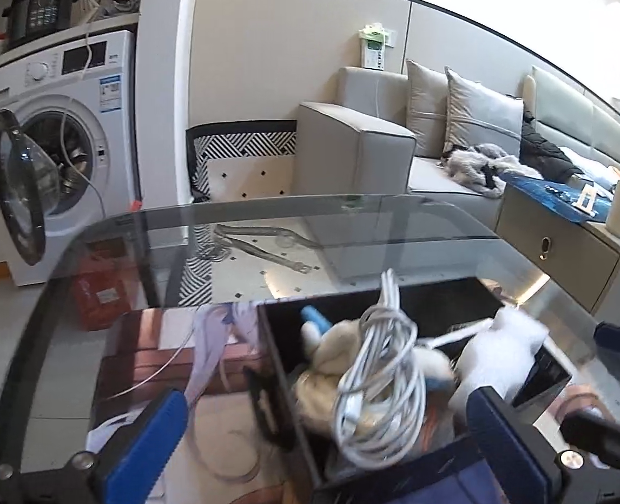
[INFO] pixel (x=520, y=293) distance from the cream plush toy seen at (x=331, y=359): 12.6 in
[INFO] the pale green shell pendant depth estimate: no pale green shell pendant in view
